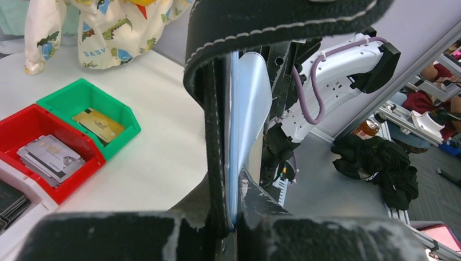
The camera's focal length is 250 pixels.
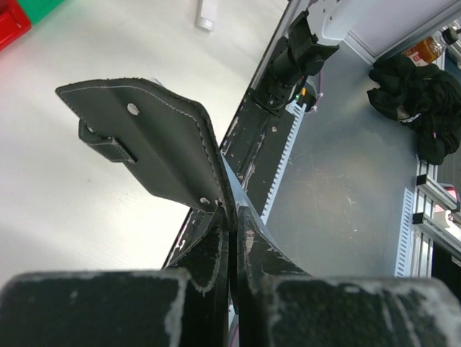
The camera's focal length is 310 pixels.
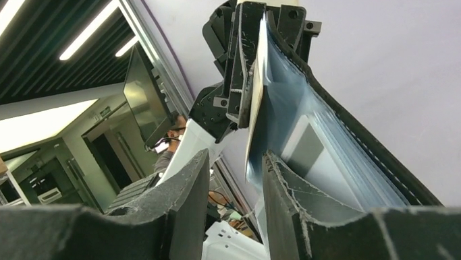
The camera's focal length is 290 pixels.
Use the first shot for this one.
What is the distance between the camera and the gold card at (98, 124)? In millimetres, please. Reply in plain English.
The camera is 601 millimetres from the gold card at (98, 124).
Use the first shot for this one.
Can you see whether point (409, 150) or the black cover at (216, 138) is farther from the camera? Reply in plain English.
Point (409, 150) is further away.
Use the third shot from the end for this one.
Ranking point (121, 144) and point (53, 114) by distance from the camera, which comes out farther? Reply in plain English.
Point (121, 144) is the farther one.
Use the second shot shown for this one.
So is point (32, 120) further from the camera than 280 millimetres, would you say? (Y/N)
Y
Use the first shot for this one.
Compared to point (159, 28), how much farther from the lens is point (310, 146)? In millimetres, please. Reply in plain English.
I'd say 116 millimetres.
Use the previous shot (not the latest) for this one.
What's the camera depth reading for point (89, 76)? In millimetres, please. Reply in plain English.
The camera is 458 millimetres from point (89, 76).
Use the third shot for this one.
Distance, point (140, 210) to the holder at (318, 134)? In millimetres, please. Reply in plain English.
Close to 92 millimetres.
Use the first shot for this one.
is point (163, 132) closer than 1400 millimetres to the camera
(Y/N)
Y
